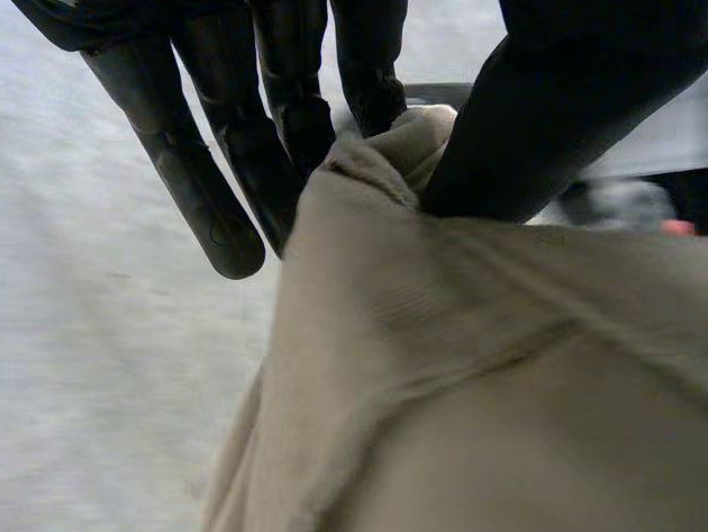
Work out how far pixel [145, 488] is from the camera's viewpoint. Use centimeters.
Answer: Somewhere near 57.5 cm.
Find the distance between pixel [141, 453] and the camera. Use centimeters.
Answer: The depth is 58.2 cm.
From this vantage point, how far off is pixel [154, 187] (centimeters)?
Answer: 67.9 cm.
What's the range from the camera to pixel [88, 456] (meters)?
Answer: I'd say 0.551 m.
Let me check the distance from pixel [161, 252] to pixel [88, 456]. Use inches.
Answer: Estimated: 11.3 in.
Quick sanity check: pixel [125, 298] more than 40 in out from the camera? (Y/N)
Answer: N
